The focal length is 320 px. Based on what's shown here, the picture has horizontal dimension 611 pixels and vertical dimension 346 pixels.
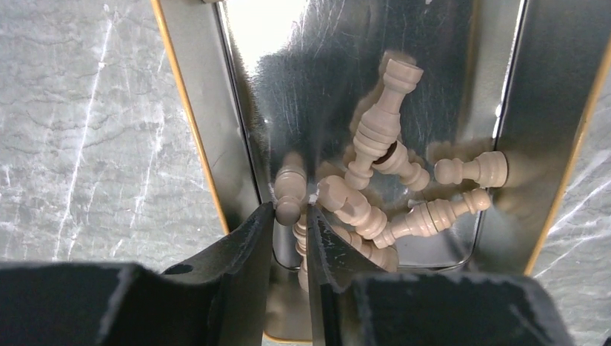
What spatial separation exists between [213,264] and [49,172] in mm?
160

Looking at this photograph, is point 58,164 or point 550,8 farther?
point 58,164

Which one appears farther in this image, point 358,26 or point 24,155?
point 24,155

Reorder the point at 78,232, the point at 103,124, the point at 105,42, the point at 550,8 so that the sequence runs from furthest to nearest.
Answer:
1. the point at 78,232
2. the point at 103,124
3. the point at 105,42
4. the point at 550,8

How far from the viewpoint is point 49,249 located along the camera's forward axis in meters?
0.213

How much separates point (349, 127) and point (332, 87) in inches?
0.82

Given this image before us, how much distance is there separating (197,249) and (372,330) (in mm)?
189

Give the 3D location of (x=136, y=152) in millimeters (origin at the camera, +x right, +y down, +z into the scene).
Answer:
(-89, -11, 166)

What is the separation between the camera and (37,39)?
0.140 metres

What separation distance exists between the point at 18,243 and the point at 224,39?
0.208 m

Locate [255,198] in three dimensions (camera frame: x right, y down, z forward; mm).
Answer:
(-26, 13, 165)

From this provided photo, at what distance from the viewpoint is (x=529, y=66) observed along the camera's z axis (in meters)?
0.119

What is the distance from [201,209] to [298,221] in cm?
6.5

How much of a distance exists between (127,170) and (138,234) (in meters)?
0.048

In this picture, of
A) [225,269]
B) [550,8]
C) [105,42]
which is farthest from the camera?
[105,42]

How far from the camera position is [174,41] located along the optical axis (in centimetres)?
9.0

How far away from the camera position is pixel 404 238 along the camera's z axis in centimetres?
17.9

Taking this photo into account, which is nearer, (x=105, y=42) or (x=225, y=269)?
(x=225, y=269)

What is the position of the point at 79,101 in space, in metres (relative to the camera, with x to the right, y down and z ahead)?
(-0.110, -0.035, 0.153)

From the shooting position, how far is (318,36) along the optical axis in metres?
0.128

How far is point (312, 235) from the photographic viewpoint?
0.103 m

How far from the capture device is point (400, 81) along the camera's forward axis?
0.127 metres

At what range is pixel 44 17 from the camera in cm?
13.4
